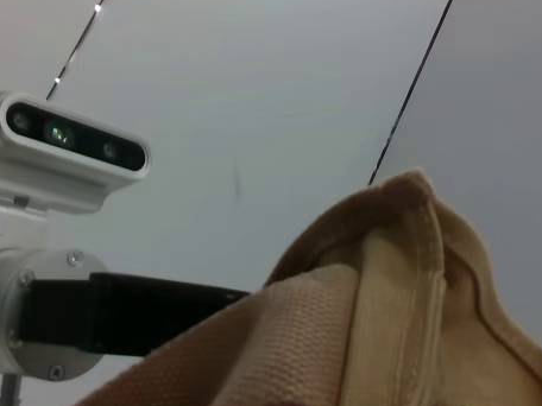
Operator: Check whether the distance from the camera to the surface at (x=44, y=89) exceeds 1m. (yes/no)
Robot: No.
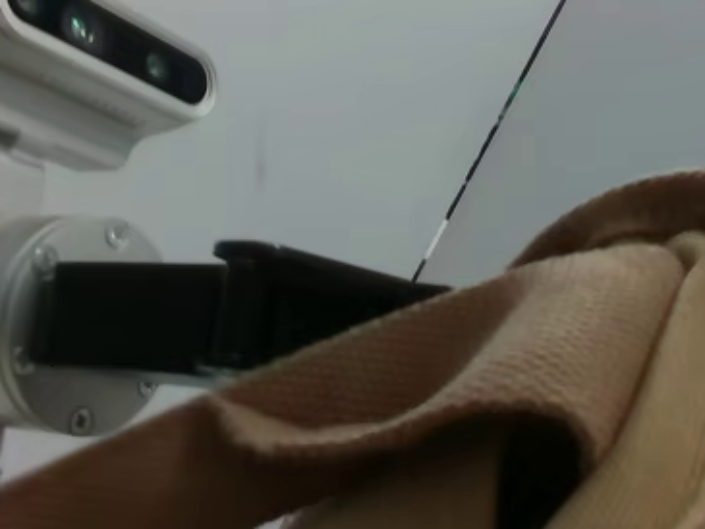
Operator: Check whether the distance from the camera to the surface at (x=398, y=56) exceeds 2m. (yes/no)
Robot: No.
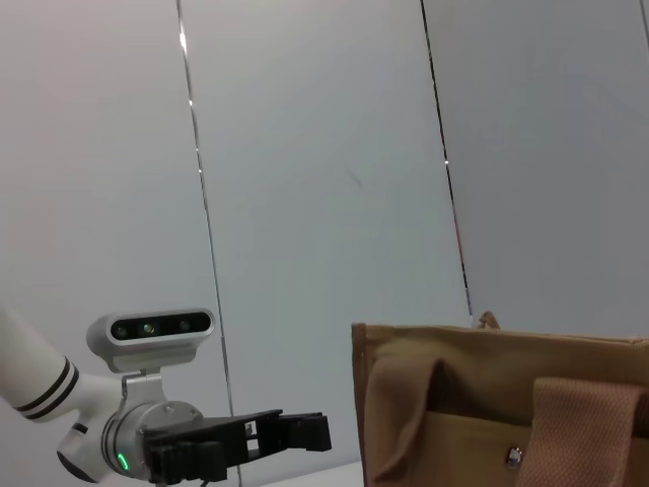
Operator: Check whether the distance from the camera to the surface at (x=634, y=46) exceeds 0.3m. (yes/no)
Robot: Yes.
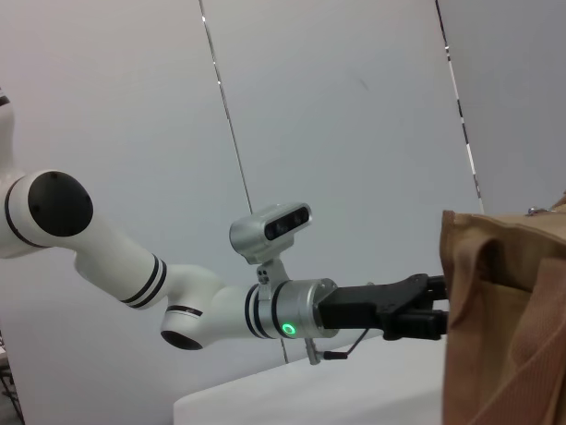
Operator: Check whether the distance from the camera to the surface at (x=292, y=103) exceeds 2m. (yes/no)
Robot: No.
